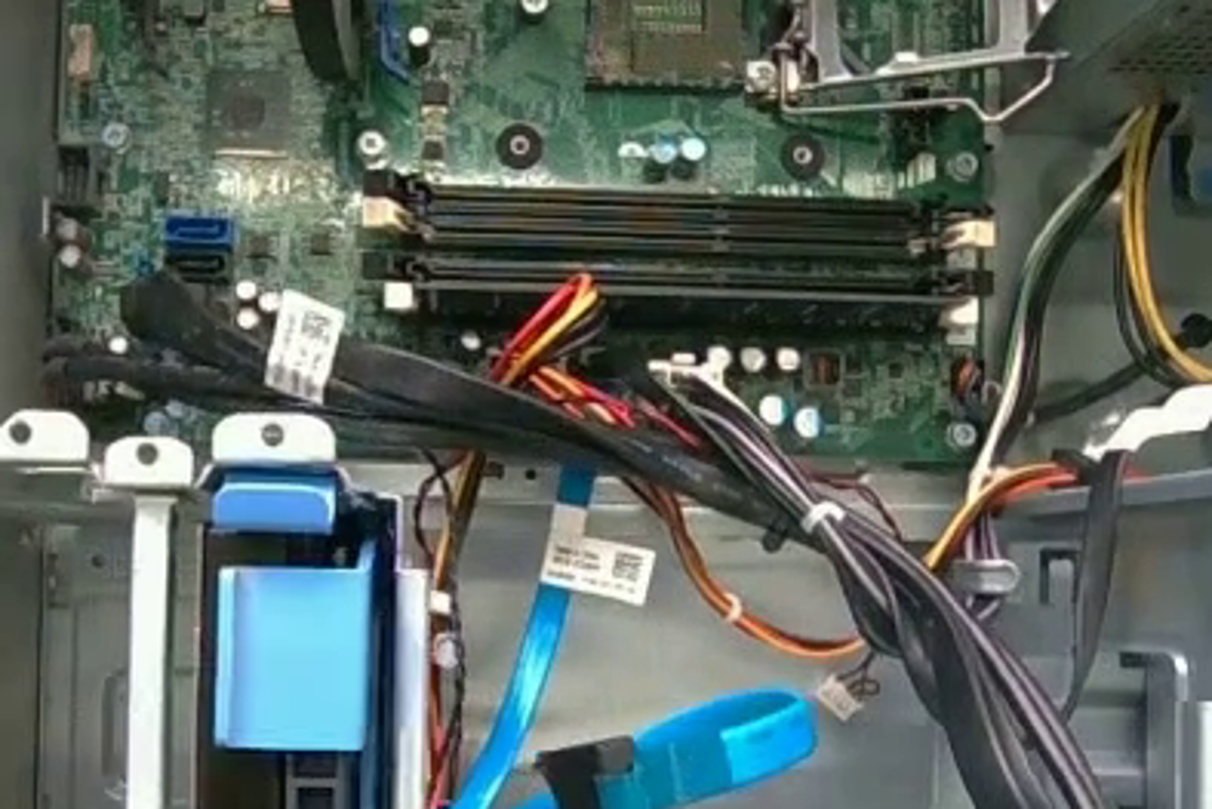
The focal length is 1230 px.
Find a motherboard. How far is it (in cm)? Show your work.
Pixel: (413, 50)
Opposite edges: (59, 127), (982, 127)
Span in the image = 982 − 59 = 923 px
Actual span ≈ 24.2 cm
Depth = focal length × actual span ÷ span in the image = 1230 × 24.2 ÷ 923 = 32.2 cm
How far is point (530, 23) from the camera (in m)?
0.320
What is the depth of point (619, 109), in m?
0.321
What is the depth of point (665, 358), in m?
0.313
